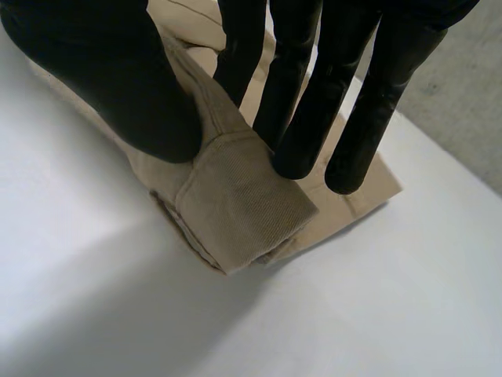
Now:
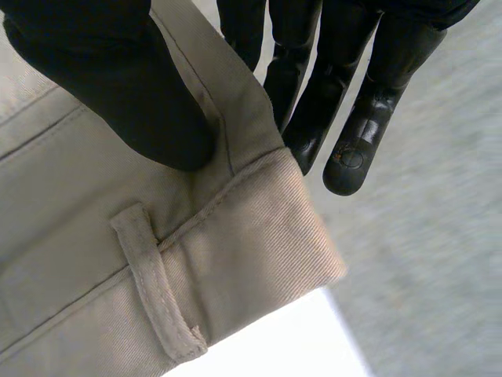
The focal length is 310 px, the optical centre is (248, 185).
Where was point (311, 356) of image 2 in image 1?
[478, 222]
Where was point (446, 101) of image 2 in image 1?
out of view
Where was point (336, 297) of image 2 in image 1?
[475, 166]
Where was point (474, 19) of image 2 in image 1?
out of view
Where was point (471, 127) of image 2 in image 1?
out of view
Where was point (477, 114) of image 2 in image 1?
out of view
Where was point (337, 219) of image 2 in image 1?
[451, 80]
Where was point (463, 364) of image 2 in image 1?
out of view
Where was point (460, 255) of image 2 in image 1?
out of view
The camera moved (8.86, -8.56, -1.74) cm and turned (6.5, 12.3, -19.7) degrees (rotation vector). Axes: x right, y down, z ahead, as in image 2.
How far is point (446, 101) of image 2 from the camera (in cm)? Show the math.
Same point in image 1: out of view, so can't triangulate
Depth ≈ 57.5 cm
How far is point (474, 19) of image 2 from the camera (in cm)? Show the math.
Same point in image 1: out of view, so can't triangulate
Depth ≈ 54.8 cm
